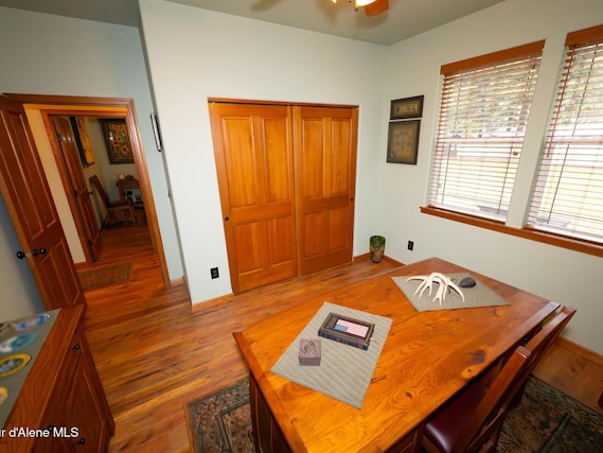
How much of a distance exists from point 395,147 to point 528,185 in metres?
1.38

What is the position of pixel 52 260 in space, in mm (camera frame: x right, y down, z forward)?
(-2016, 277, 2150)

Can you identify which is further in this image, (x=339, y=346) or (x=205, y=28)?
(x=205, y=28)

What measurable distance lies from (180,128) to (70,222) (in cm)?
244

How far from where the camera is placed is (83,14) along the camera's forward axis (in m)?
2.15

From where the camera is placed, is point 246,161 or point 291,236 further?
point 291,236

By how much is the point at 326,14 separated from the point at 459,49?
49.4 inches

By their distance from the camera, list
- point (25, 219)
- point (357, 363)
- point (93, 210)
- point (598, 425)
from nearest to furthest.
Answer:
point (357, 363)
point (598, 425)
point (25, 219)
point (93, 210)

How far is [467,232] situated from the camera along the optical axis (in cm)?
251

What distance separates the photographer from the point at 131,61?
2476mm

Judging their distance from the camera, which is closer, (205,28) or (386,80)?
(205,28)

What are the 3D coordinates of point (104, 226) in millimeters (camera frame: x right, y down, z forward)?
(-3873, 3, 5194)

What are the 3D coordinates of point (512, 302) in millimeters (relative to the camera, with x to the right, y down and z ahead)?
(1126, 407, 1334)

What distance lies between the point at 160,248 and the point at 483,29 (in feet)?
12.4

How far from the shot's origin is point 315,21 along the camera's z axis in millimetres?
2299

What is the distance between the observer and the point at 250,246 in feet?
9.19

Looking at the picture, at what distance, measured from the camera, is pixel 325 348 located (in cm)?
107

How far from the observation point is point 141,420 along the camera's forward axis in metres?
1.60

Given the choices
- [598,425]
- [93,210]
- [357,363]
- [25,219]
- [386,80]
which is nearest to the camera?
[357,363]

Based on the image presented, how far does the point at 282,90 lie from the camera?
2513 millimetres

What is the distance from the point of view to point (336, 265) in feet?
11.3

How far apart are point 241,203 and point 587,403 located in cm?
295

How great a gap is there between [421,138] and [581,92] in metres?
1.23
